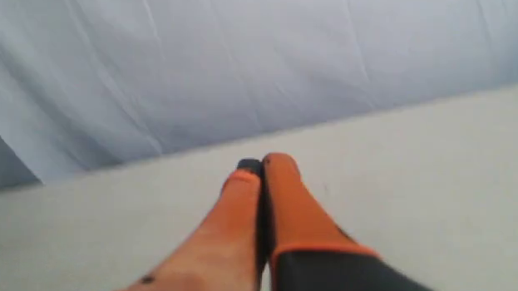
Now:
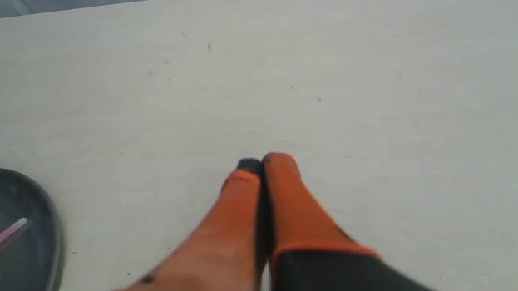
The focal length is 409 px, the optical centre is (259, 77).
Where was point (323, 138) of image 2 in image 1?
out of view
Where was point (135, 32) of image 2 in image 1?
hidden
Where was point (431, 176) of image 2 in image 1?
out of view
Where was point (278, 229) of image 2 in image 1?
on the gripper
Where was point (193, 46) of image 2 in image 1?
hidden
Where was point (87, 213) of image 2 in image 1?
out of view
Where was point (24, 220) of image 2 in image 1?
out of view
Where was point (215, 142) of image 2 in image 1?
out of view
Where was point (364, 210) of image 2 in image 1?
out of view
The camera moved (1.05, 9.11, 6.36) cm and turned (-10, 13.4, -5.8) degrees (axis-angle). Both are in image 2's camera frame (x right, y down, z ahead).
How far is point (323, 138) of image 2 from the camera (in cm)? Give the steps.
Match in image 1: out of view, so can't triangulate
Depth by eye ≈ 34.4 cm
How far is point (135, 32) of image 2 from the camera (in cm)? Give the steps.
Match in image 1: hidden, so can't triangulate
Depth by eye ≈ 53.1 cm
